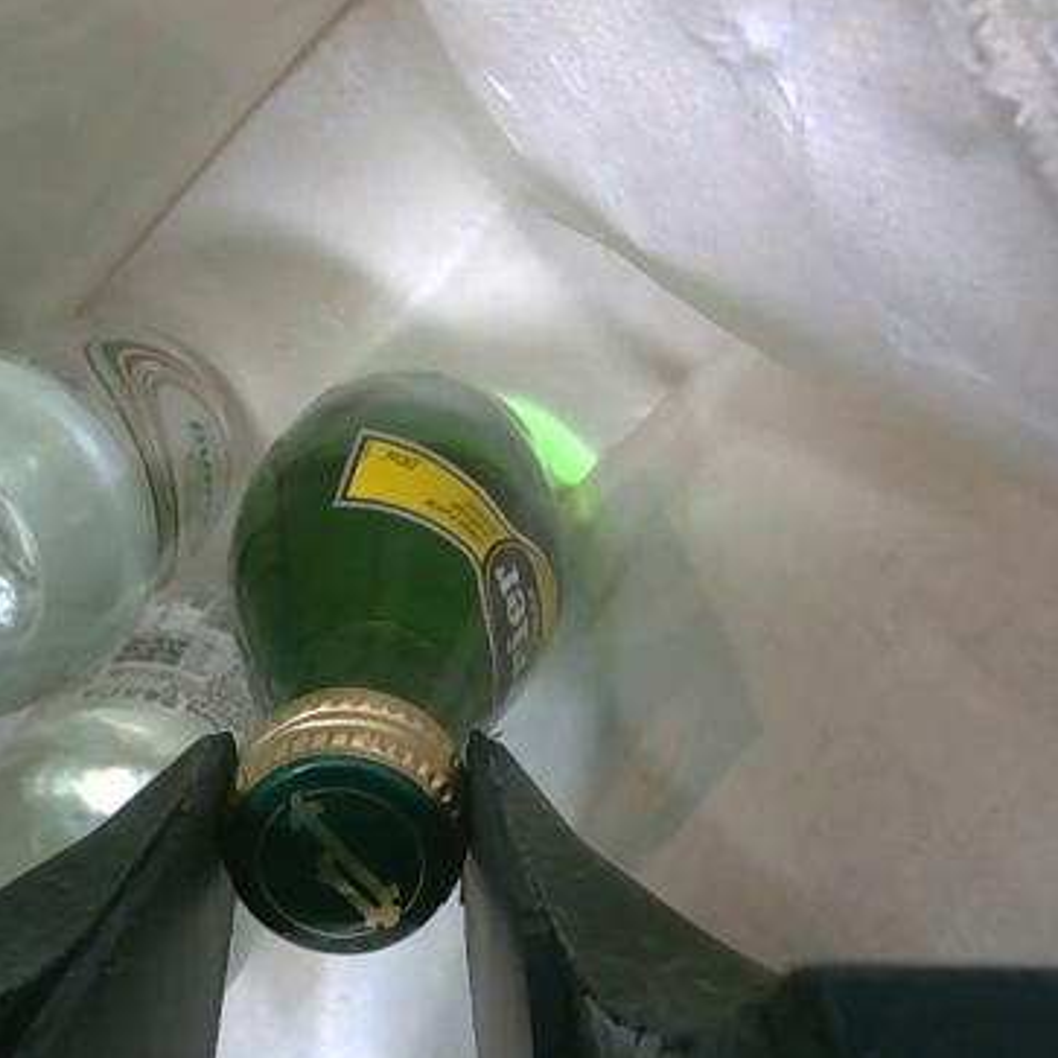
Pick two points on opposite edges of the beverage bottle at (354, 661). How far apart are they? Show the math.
Actual size ≈ 4.6 cm
Edge pixels: (248, 659), (531, 666)
Apparent size = √((531 − 248)² + (666 − 659)²) = 283 px
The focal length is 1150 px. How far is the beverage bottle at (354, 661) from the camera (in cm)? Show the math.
Distance = focal length × actual size / apparent size = 1150 × 4.6 / 283 = 18.7 cm
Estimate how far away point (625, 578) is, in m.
0.24
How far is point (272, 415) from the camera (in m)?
0.30
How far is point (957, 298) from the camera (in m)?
0.07
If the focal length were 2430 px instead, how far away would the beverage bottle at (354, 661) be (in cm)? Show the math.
Distance = focal length × actual size / apparent size = 2430 × 4.6 / 283 = 39.5 cm
